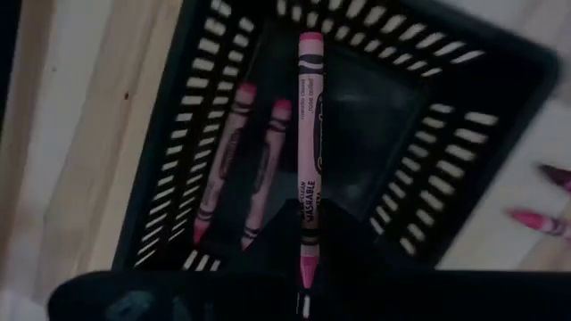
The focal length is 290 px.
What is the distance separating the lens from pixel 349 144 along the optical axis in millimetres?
145

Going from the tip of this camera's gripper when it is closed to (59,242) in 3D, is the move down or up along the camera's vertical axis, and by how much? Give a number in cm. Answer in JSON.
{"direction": "down", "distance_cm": 3.2}

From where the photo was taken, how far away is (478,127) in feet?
0.329

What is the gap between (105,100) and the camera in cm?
15.4

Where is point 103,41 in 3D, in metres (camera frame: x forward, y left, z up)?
(0.146, 0.094, 0.062)

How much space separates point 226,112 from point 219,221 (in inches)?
2.44

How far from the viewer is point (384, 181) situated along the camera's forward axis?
14.6cm

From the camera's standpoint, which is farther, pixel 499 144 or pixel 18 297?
pixel 18 297

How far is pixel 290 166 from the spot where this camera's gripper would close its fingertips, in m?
0.046

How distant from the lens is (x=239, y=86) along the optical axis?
5.42 inches

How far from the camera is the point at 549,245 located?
0.497 ft

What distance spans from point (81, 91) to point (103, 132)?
0.024 meters

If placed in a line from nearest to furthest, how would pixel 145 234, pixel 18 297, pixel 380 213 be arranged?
pixel 145 234 → pixel 380 213 → pixel 18 297

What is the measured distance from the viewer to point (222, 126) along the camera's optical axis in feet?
0.479

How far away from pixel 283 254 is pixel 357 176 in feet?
0.308

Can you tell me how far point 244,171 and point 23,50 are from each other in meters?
0.133

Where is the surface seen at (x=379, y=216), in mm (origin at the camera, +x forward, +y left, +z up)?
(142, -45, -26)

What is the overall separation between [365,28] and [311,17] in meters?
0.025

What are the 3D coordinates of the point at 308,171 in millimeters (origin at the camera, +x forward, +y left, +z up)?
(96, -7, -3)

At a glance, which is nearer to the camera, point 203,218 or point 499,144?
point 499,144

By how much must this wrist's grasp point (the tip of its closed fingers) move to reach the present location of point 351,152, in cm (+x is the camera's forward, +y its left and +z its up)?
(3.7, -2.2, 2.4)

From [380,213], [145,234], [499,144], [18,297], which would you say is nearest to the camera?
[499,144]

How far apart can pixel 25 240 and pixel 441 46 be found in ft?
0.832

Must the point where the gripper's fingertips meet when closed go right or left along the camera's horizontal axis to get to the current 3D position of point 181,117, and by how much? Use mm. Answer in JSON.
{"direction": "left", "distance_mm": 50}

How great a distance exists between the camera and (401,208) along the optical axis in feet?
0.418

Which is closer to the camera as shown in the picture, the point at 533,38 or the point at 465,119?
the point at 465,119

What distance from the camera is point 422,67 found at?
4.68 inches
